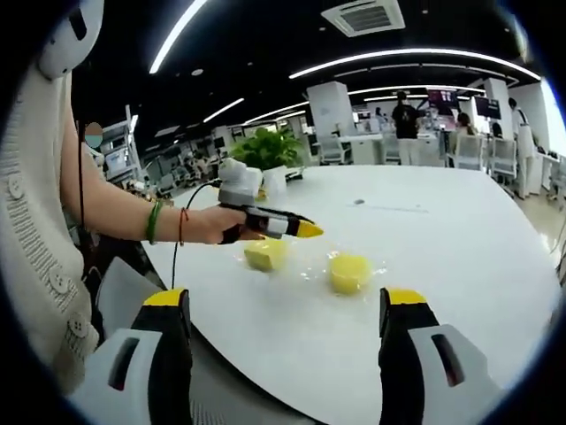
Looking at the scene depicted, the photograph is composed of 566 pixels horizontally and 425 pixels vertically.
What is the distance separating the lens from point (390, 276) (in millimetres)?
291

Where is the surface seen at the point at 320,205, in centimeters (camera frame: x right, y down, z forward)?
(13.1, -1.3, 66.4)

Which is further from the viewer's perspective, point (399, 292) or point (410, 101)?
point (410, 101)

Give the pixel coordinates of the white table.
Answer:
[460,257]

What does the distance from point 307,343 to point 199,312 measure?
0.221 metres

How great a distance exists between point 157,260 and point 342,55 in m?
4.509

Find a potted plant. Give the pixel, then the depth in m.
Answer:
(268,147), 0.808 m

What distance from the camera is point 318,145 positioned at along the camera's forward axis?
370.3 cm

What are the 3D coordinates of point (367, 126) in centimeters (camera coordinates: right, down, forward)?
(248.4, -248.6, 479.5)

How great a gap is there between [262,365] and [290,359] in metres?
0.042

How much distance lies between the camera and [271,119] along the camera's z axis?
5115 millimetres

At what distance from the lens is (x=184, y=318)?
76 millimetres

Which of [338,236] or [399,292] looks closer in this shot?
[399,292]

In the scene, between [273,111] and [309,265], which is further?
[273,111]

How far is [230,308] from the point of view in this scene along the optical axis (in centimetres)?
30.9

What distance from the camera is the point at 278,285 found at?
349 mm

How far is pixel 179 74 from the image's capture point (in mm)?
2429

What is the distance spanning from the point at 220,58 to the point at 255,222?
366.1cm

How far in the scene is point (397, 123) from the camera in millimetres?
2194
